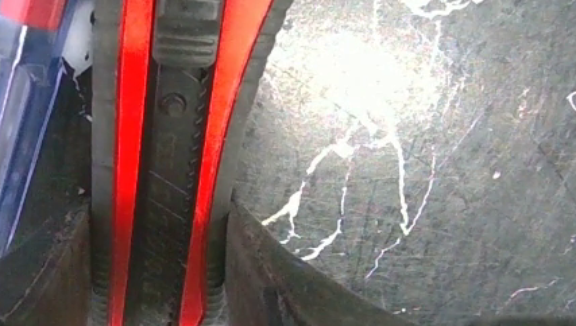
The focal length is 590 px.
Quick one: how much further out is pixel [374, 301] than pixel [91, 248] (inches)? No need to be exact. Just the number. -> 2
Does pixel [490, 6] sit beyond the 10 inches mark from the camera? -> No
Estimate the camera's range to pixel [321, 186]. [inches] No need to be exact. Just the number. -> 6
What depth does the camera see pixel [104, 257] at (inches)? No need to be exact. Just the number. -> 5
